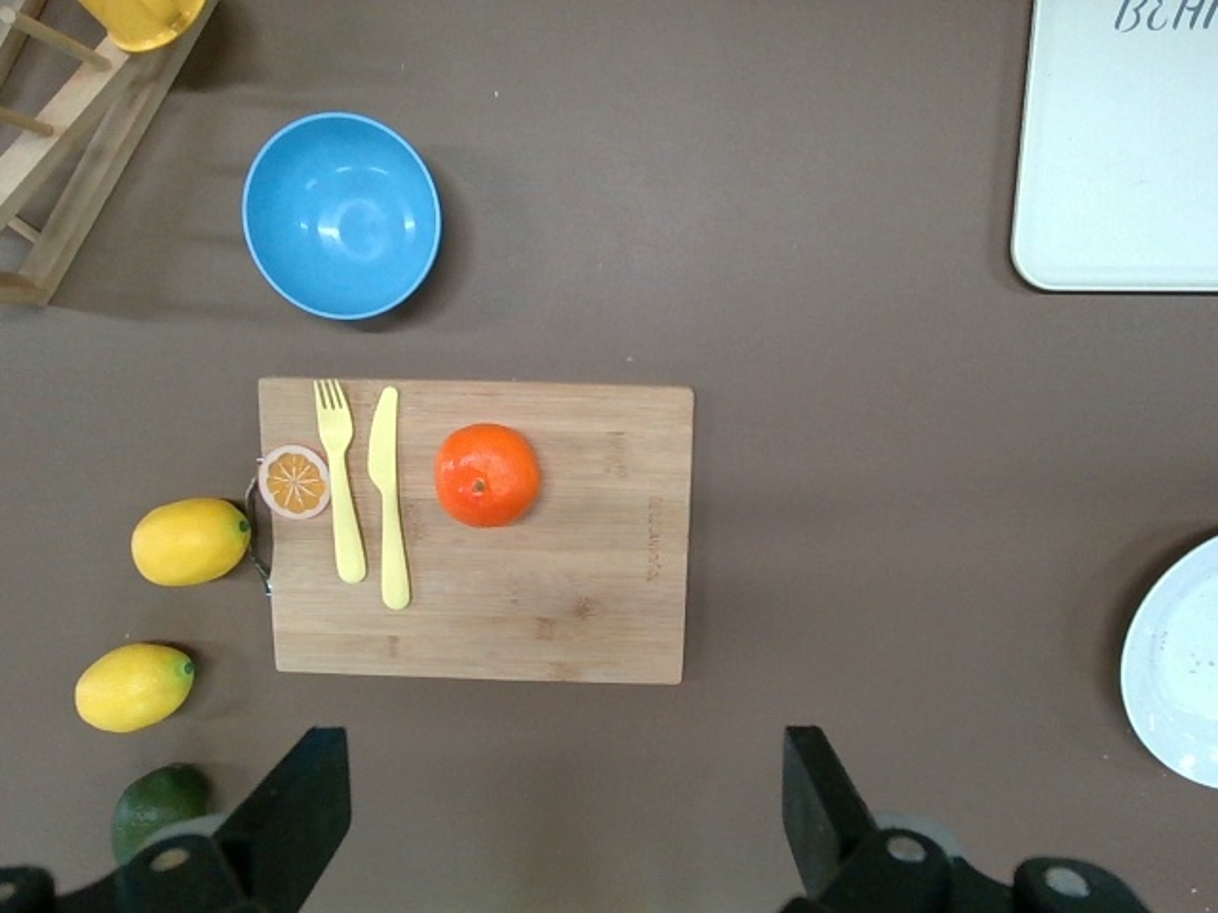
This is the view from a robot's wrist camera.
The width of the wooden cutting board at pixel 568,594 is 32.5 centimeters.
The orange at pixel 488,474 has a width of 7.3 centimeters.
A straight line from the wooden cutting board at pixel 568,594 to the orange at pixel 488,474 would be 13.3 centimeters long.
